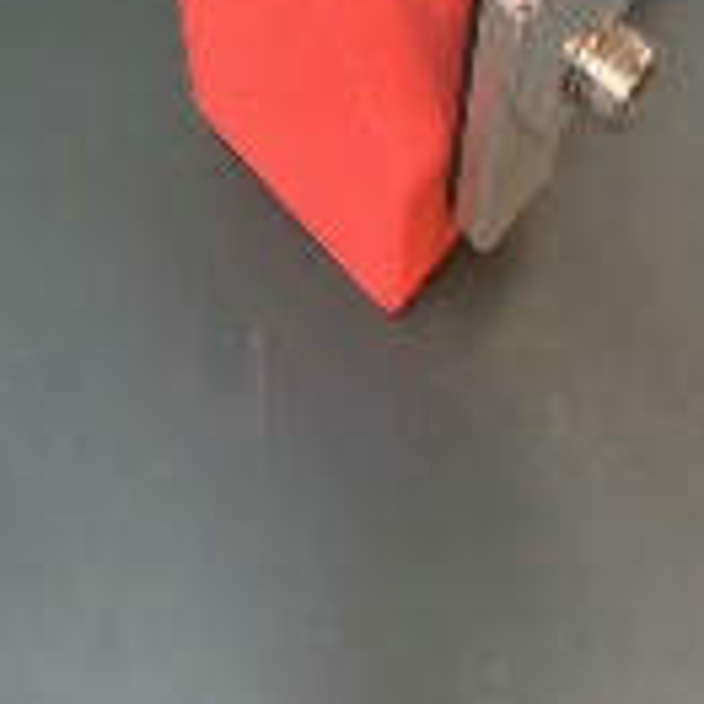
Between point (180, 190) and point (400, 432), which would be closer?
point (400, 432)

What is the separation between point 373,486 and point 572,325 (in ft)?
0.131

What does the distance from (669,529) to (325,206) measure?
0.212 feet

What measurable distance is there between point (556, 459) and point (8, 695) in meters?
0.084

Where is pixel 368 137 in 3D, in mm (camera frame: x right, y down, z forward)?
(2, -24, 123)

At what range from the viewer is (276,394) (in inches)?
5.43

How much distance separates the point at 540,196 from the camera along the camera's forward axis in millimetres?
153

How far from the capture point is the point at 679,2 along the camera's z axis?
172 millimetres

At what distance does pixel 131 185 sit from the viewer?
0.511ft

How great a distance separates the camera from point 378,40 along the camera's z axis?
4.66 inches

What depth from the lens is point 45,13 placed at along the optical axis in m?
0.175

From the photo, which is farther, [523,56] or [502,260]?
[502,260]

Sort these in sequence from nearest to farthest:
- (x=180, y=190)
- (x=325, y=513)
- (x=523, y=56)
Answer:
(x=523, y=56), (x=325, y=513), (x=180, y=190)

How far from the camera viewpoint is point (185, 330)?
143 millimetres

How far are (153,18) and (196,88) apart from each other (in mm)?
30

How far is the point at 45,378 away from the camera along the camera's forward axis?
0.458 ft

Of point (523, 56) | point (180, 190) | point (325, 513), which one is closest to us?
point (523, 56)

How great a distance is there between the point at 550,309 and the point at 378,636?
5.1cm

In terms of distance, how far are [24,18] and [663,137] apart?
13.3cm

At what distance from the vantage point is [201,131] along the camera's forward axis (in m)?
0.161

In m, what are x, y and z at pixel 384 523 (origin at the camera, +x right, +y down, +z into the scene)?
(0.005, 0.019, 0.129)

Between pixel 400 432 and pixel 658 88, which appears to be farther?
pixel 658 88

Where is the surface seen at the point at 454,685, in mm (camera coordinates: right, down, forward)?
(14, 34, 120)
